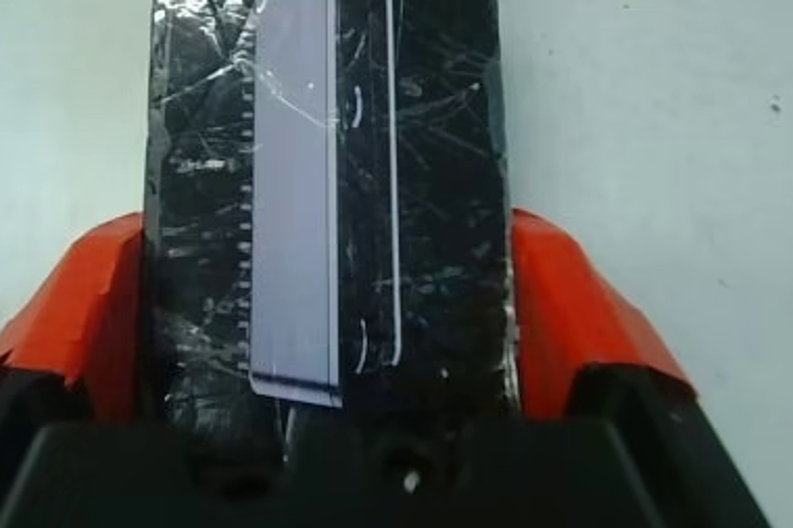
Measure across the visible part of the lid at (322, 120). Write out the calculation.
Actual size: about 6.0 cm
Opposite edges: (148, 126), (501, 114)
Size in pixels = sqrt((501 - 148)^2 + (126 - 114)^2) = 353 px
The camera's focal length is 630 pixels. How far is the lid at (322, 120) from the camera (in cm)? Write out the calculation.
Depth = focal length * actual size / size in pixels = 630 * 6.0 / 353 = 10.7 cm
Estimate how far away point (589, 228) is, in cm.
13.0
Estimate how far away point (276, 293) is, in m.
0.10
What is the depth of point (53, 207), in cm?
13.1
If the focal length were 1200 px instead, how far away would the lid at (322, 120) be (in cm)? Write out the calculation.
Depth = focal length * actual size / size in pixels = 1200 * 6.0 / 353 = 20.4 cm
